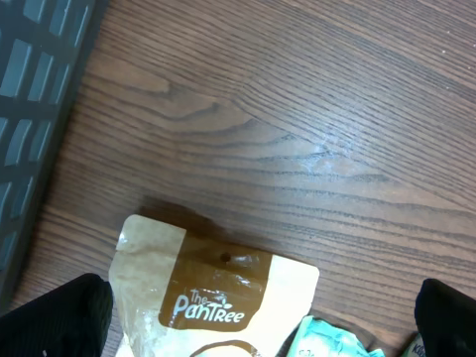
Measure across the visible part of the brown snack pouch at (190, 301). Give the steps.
Physical size ≈ 14.3 cm
Edges: (109, 278), (292, 330)
Apparent size = √((292 - 109)² + (330 - 278)²) = 190 px
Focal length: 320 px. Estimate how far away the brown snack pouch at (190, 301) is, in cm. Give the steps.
Depth = focal length · physical size / apparent size = 320 · 14.3 / 190 = 24.1 cm
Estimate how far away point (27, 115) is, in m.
0.17
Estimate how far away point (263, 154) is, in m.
0.25
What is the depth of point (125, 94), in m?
0.24
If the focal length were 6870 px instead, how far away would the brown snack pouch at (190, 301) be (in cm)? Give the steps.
Depth = focal length · physical size / apparent size = 6870 · 14.3 / 190 = 517.1 cm
